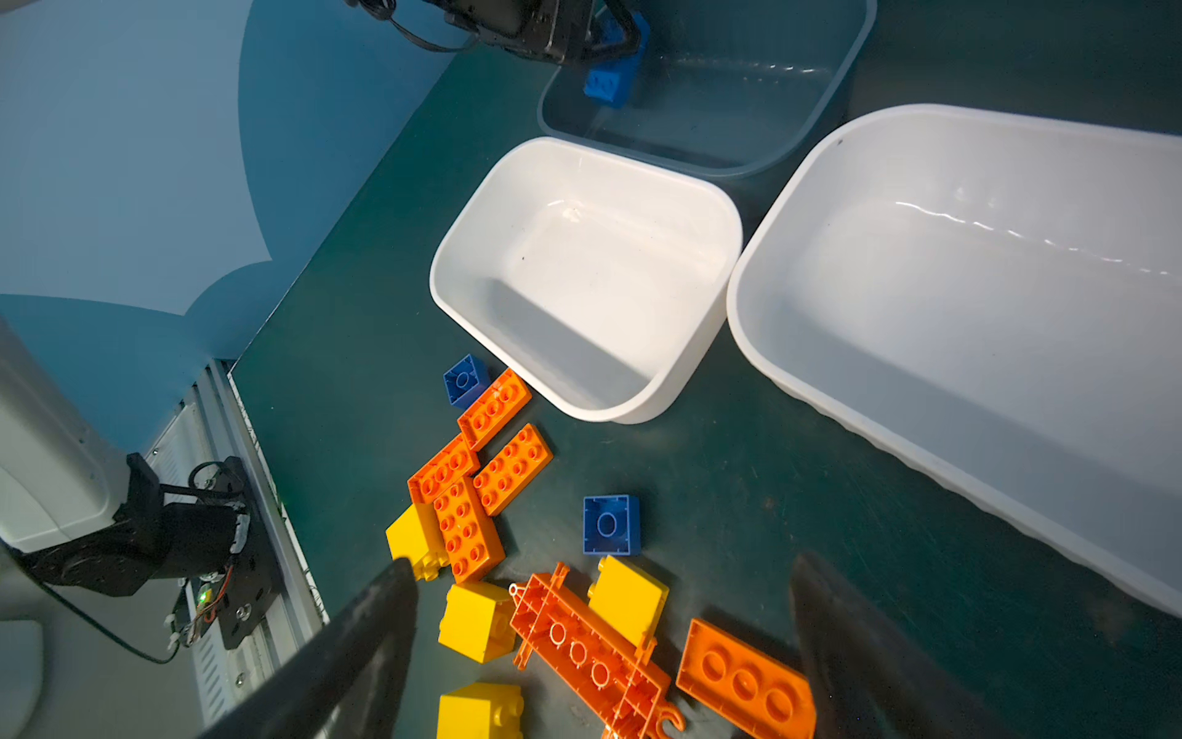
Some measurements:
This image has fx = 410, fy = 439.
* **the small blue brick @ [609, 512] depth value:** 27 centimeters
* **measured depth of the small yellow square plastic brick @ [625, 596]:** 24 centimeters
* **Euclidean the small blue brick @ [609, 512]–the small yellow square plastic brick @ [625, 596]:** 5 centimeters
* **the small yellow square plastic brick @ [625, 596] physical width:** 4 centimeters
